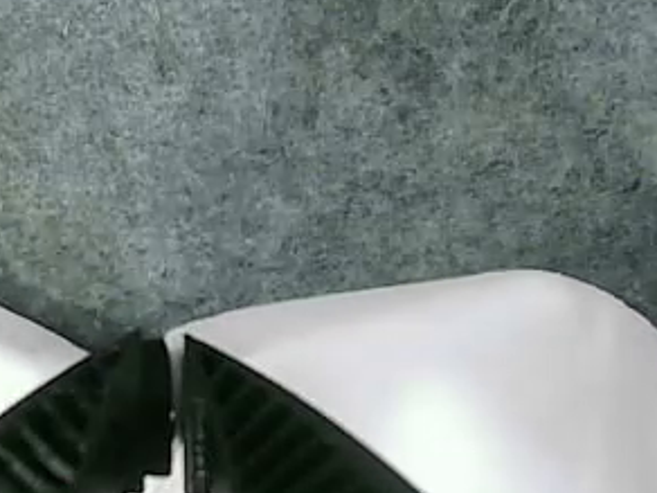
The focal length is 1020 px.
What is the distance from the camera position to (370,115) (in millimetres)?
195

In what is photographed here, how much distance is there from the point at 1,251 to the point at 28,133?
0.026 meters

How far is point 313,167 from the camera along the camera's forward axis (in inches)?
7.84

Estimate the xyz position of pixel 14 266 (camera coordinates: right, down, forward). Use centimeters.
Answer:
(-6.5, 0.4, 20.7)

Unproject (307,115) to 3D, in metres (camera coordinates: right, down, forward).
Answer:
(-0.004, -0.025, 0.195)

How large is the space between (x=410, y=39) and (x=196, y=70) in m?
0.040

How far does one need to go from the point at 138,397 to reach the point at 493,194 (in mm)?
99

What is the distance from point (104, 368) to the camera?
5.06 inches

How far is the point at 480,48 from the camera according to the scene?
19.0cm

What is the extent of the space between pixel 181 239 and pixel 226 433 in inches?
3.53

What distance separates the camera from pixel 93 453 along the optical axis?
111mm

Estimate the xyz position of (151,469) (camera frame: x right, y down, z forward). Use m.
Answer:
(-0.022, 0.028, 0.129)

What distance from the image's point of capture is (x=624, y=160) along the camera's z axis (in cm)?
19.8

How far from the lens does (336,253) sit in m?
0.206

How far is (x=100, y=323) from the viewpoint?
20.8 centimetres

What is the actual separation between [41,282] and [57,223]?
1.3 cm

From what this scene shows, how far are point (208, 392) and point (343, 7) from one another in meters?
0.087

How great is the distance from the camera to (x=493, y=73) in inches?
7.53
